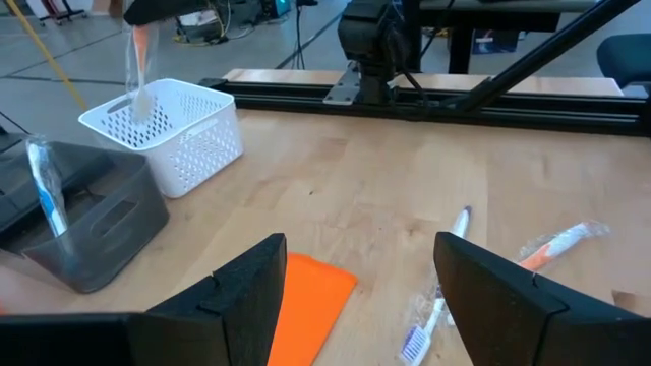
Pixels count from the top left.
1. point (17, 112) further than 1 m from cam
Yes
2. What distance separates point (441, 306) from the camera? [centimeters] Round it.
~27 cm
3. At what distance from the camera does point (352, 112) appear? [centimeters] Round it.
~53 cm
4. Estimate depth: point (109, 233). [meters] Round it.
~0.32 m
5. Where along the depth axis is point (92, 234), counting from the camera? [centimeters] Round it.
~30 cm
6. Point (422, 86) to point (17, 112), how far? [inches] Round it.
~143 in
